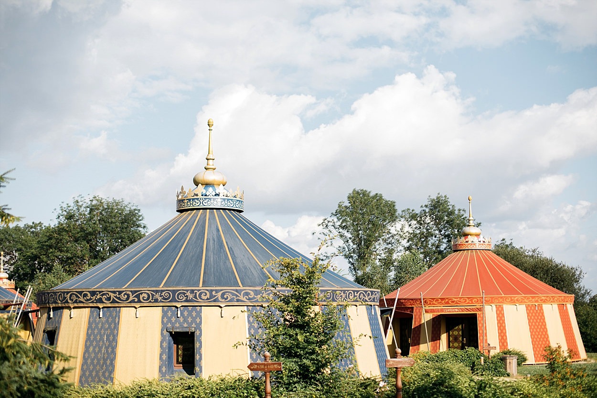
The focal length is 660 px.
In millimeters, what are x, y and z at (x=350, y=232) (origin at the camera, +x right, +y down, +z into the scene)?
(3141, 2055, 40156)

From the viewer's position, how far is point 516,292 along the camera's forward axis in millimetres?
23656

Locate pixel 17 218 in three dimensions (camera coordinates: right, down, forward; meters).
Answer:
(-3.88, 0.26, 9.17)

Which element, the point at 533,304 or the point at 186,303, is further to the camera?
the point at 533,304

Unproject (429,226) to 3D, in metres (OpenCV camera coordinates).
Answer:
(9.25, 1.93, 46.94)

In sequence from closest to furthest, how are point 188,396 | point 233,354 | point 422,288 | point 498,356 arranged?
point 188,396
point 233,354
point 498,356
point 422,288

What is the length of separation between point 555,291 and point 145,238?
15402 mm

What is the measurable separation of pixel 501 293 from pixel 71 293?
15.2 meters

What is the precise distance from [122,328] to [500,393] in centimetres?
778

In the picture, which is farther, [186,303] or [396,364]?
[186,303]

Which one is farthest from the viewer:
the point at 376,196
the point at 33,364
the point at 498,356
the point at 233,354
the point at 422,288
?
the point at 376,196

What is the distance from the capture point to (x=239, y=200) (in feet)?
61.3

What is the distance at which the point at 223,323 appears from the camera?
14.1 metres

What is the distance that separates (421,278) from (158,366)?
15107 millimetres

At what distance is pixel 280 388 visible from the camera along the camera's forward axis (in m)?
10.8

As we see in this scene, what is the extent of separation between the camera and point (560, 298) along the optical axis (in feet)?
79.8

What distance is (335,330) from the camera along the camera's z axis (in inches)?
431

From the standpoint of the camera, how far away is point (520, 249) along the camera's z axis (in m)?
46.4

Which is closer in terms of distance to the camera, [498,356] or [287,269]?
[287,269]

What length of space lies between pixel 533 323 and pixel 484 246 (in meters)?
4.61

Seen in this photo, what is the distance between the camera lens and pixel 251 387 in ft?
37.7

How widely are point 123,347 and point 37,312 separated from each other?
210 inches

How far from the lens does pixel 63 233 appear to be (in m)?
43.8
